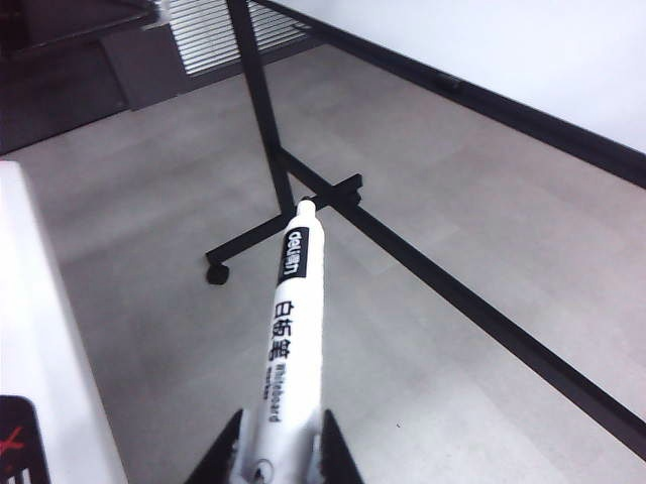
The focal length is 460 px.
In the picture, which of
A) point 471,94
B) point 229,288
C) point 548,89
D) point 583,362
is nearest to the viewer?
point 548,89

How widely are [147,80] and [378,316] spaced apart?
1630mm

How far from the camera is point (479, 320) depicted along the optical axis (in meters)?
0.749

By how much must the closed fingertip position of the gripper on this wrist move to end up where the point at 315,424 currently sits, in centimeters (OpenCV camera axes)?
(0.6, 0.3, 0.5)

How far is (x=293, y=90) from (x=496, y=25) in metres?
1.845

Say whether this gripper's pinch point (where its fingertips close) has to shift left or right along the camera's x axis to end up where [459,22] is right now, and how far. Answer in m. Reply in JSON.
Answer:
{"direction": "right", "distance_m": 0.150}

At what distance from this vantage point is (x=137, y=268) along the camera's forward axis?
136.0cm

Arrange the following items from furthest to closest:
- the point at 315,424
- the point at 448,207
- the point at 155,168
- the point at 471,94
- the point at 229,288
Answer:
the point at 155,168 > the point at 448,207 > the point at 229,288 > the point at 471,94 > the point at 315,424

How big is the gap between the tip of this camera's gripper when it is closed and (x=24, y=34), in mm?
264

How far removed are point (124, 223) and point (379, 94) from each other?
1206mm

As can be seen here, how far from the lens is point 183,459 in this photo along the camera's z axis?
93.6 cm

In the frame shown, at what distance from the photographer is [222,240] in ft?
4.627

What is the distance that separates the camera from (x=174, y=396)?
1039 mm

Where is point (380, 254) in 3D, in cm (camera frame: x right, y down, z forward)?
(14.7, 4.0, 131.8)

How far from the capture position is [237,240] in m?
1.303

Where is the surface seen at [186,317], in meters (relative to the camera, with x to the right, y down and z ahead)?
(-0.373, 0.201, 1.203)

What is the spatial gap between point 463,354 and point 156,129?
5.223ft

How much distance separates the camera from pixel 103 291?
1.310 metres

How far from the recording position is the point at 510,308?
114.1 centimetres

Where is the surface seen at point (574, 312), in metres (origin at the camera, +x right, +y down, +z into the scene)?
(0.591, 0.172, 1.109)

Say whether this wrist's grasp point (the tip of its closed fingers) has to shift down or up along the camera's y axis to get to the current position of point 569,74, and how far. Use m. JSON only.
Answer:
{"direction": "up", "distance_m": 0.188}

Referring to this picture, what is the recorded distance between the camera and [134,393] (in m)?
1.058

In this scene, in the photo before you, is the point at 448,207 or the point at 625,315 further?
the point at 448,207

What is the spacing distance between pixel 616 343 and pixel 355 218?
2.171ft

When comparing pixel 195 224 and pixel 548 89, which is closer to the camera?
pixel 548 89

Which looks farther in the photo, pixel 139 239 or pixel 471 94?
pixel 139 239

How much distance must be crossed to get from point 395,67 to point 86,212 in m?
1.377
